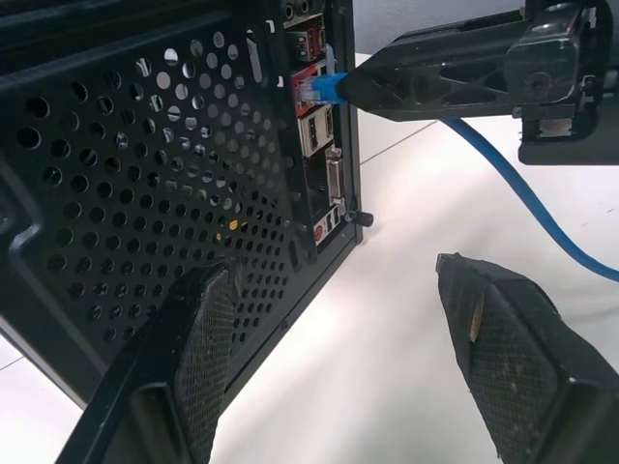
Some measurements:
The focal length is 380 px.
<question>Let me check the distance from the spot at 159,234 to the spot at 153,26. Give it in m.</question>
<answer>0.066 m.</answer>
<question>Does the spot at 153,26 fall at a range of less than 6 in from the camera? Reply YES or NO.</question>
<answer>YES.</answer>
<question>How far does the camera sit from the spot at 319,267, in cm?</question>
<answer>24.6 cm.</answer>
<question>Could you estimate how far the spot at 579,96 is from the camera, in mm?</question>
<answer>109 mm.</answer>
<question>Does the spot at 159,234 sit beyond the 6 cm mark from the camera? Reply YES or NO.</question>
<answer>YES.</answer>
